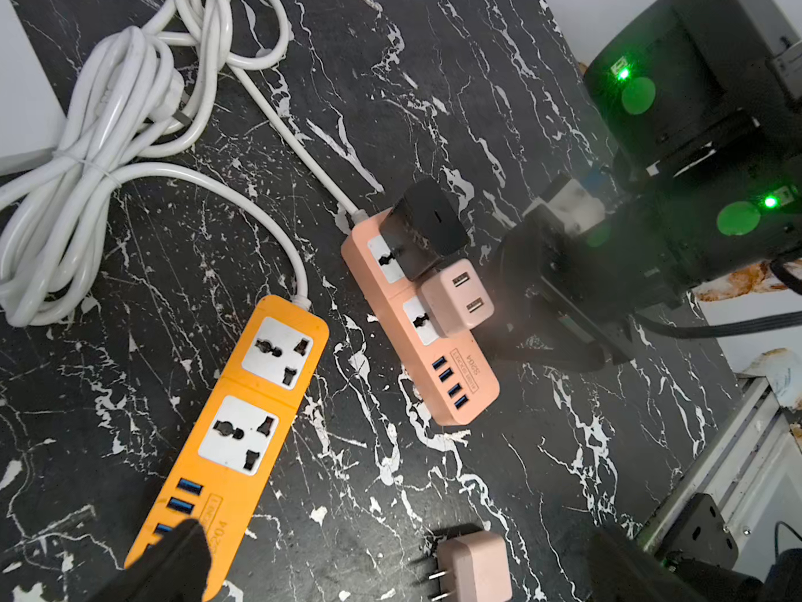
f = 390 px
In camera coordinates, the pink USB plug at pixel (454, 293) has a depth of 24.3 centimetres.
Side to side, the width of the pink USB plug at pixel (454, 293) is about 3.8 centimetres.
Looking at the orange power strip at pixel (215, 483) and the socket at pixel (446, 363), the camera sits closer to the orange power strip.
